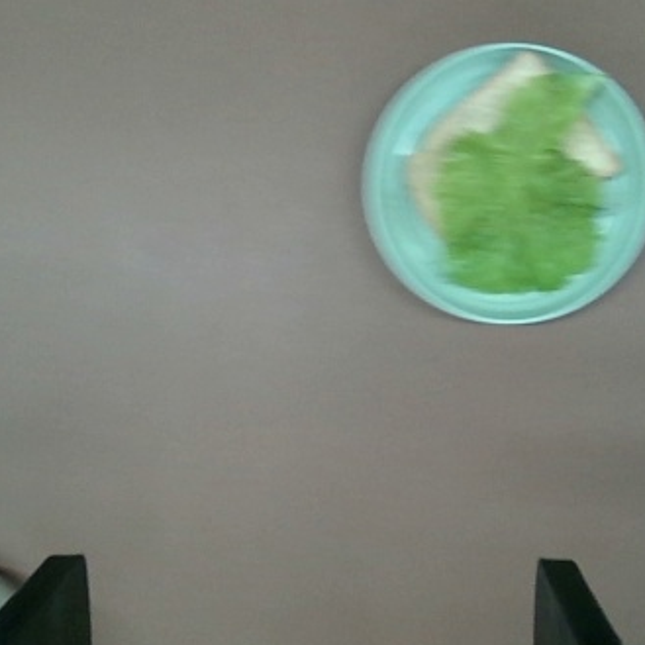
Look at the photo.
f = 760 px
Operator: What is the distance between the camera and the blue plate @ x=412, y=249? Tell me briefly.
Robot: 551 millimeters, roughly.
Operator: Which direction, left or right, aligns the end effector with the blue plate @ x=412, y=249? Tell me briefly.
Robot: Right, no doubt.
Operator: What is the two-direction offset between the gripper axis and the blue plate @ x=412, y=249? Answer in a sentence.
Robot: Move the gripper 48 millimeters right and 77 millimeters up.
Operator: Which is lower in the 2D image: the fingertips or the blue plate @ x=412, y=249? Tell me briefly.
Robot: The fingertips are lower in the 2D image.
